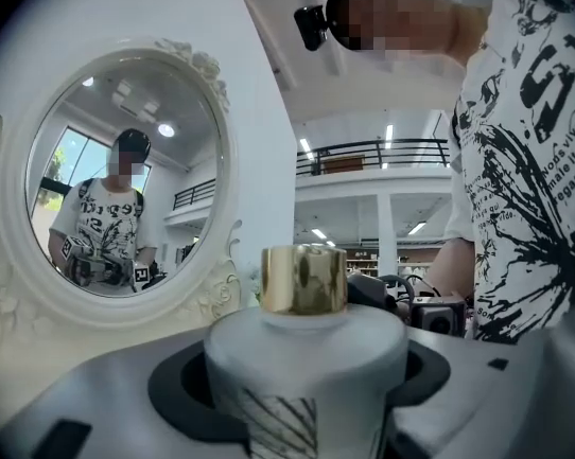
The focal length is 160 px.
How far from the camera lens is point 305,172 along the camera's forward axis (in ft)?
11.90

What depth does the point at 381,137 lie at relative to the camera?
3.62 metres

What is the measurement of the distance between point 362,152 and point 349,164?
1.522 feet

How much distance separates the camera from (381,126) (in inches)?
134.33

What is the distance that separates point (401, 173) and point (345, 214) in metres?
1.66

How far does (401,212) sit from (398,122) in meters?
2.40

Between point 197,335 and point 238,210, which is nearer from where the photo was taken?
point 197,335

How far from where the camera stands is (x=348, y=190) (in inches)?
115.32

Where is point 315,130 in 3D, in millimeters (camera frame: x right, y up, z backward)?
(710, 2723, -4019)

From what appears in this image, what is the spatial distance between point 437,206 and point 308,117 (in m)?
3.83

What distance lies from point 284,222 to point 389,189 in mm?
2580

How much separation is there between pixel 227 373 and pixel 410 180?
11.387 ft

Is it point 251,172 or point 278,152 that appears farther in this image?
point 278,152

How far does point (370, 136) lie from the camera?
12.129 ft

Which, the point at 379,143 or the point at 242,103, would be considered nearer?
the point at 242,103

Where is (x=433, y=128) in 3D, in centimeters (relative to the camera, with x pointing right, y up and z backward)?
(372.8, 281.9, -288.2)

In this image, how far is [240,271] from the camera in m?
0.51

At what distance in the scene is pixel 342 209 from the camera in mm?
3597

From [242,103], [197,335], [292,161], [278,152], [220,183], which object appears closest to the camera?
[197,335]

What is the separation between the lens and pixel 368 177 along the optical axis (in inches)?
108.05

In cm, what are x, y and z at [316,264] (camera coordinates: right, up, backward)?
(1.4, -1.7, -7.5)

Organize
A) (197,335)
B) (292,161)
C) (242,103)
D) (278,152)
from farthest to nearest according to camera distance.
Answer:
(292,161), (278,152), (242,103), (197,335)

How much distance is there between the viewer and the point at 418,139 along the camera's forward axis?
2.69 metres
